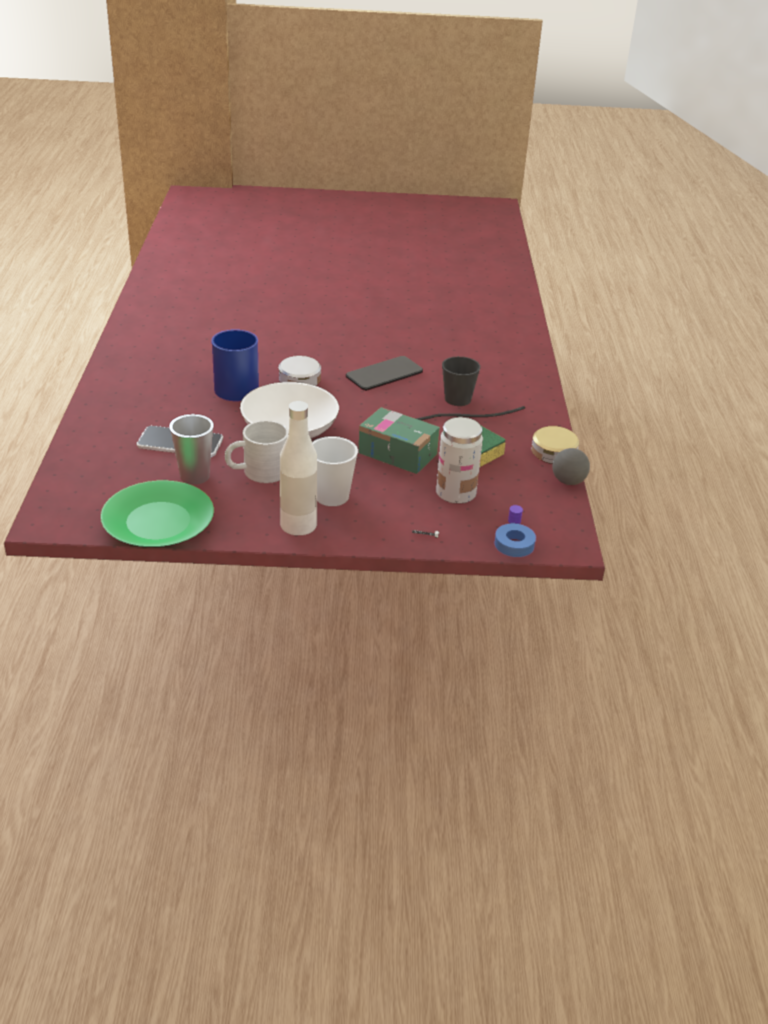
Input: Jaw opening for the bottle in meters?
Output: 0.06 meters
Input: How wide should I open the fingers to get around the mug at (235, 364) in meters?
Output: 0.09 meters
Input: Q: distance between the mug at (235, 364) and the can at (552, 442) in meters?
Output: 0.62 meters
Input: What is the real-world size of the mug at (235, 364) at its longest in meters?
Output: 0.14 meters
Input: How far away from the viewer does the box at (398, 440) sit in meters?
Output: 1.99 meters
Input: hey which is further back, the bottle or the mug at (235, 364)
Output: the mug
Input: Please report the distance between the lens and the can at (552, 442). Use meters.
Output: 2.05 meters
